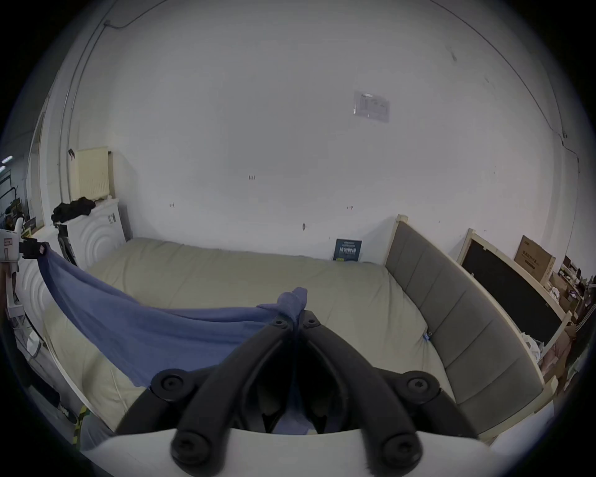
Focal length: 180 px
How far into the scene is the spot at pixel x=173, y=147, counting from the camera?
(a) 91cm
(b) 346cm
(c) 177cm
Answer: (a)
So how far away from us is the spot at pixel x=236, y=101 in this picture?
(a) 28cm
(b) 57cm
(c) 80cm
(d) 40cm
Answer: (c)
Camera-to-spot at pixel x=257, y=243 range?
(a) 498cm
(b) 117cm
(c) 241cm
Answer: (b)
